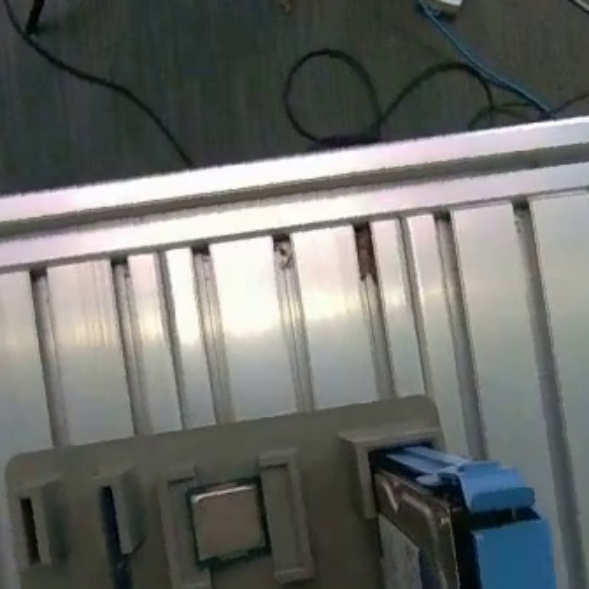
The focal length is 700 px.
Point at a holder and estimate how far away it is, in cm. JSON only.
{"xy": [72, 560], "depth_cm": 32.5}
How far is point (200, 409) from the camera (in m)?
0.34
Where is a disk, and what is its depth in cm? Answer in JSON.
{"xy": [432, 560], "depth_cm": 20.5}
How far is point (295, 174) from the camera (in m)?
0.34
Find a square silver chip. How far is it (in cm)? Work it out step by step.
Location: (228, 521)
Opposite edges: (223, 486), (232, 557)
Apparent span = √((232 − 223)² + (557 − 486)²) = 72 px
Physical span ≈ 3.3 cm
Depth = focal length × physical span / apparent span = 700 × 3.3 / 72 = 32.1 cm
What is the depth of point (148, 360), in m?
0.34
